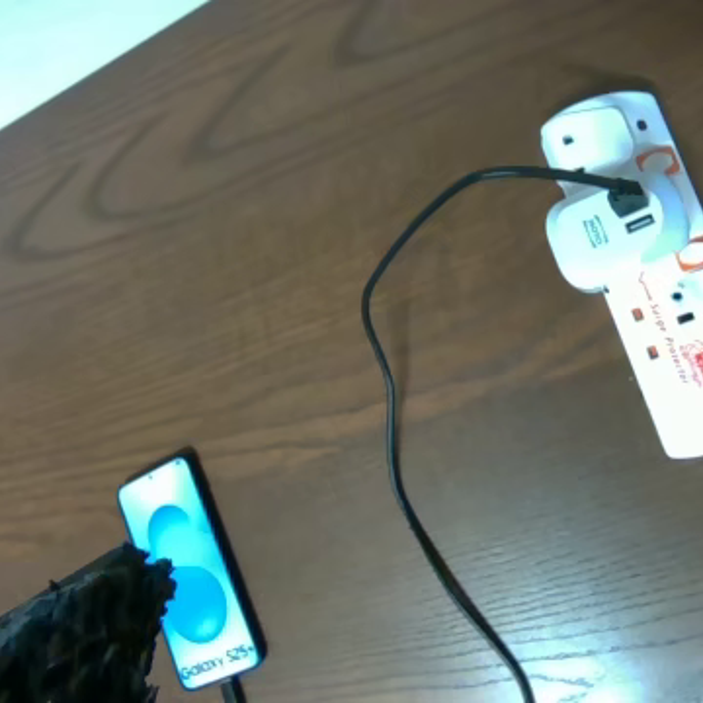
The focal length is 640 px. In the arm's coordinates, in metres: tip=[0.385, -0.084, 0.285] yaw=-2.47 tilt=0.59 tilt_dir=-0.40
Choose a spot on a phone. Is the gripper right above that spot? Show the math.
Phone: at (211, 631)
Going straight down, the gripper lands at: (601, 449)
Offset right in the picture ≈ -0.272 m
Offset up in the picture ≈ -0.138 m
Picture right, in the arm's axes = (cos(yaw), sin(yaw)) = (cos(-2.47), sin(-2.47)) = (-0.783, -0.622)
Picture up, in the arm's axes = (-sin(yaw), cos(yaw)) = (0.622, -0.783)
Move = offset right · picture right + offset up · picture up = -0.272 · (-0.783, -0.622) + (-0.138) · (0.622, -0.783) = (0.127, 0.277) m
Goal = tip + move = (0.385, -0.084) + (0.127, 0.277) = (0.512, 0.193) m
Distance to move = √(0.127² + 0.277²) = 0.305 m
Lined up (within 0.02 m)? 0.305 ≥ 0.02, so no
